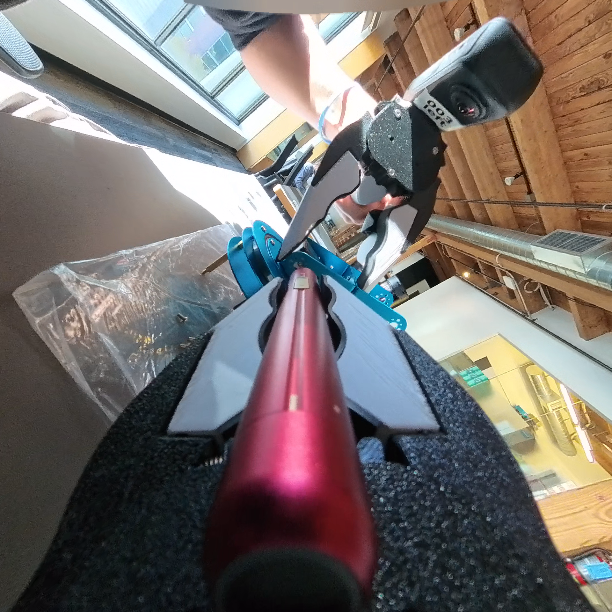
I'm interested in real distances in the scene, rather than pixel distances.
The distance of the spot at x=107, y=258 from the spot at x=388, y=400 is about 18.8 centimetres.
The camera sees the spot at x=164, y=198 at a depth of 26.6 centimetres.
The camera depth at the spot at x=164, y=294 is 19.2 centimetres.
